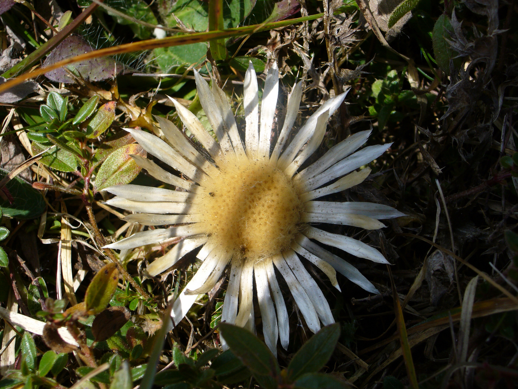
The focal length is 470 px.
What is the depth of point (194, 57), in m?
0.17
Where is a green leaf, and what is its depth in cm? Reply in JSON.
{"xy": [442, 43], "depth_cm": 14.0}
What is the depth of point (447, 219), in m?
0.14
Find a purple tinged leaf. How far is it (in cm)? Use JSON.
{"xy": [82, 66], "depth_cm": 15.9}
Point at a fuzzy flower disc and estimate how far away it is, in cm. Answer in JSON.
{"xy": [251, 208], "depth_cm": 14.0}
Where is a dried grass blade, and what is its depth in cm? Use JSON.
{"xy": [67, 256], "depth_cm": 15.7}
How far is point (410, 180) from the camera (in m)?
0.15
